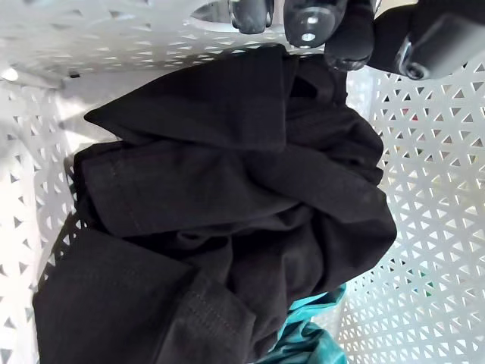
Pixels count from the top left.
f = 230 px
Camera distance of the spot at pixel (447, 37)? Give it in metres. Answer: 0.034 metres
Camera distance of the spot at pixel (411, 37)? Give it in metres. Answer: 0.040 metres
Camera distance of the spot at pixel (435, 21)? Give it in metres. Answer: 0.035 metres
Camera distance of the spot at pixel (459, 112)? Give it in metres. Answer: 0.127 metres
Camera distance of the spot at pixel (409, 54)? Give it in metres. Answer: 0.047 metres
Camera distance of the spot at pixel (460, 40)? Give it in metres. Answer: 0.034 metres
